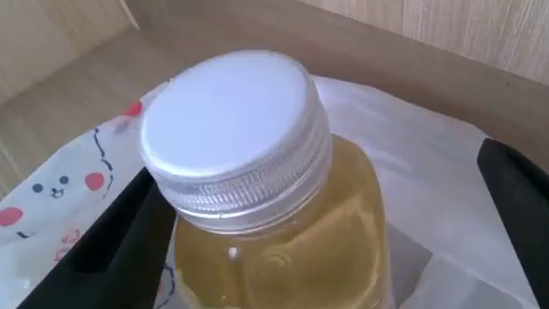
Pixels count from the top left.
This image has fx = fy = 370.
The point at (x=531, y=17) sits 26.0 cm from the camera.
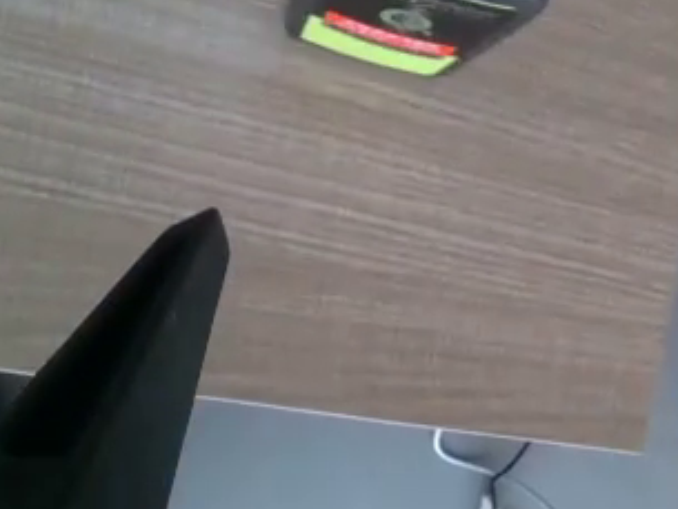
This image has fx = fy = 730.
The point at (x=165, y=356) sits 10.1 cm from the camera.
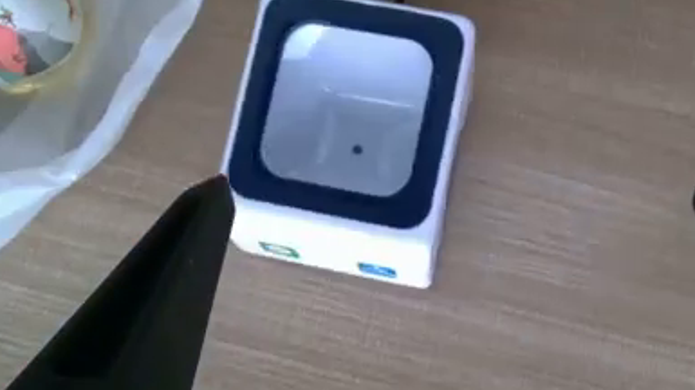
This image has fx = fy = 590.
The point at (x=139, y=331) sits 8.5 cm from the camera.
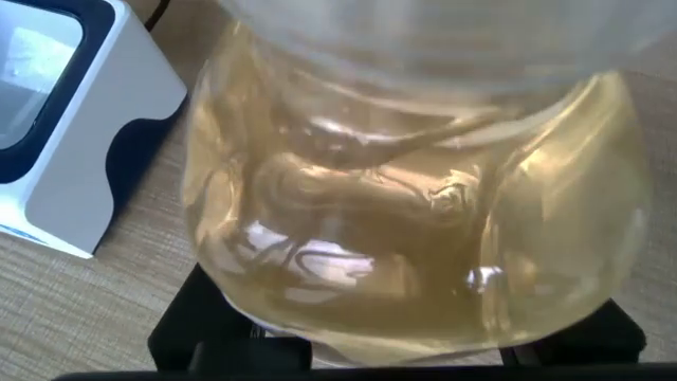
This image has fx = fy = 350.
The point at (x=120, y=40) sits 14.8 cm from the camera.
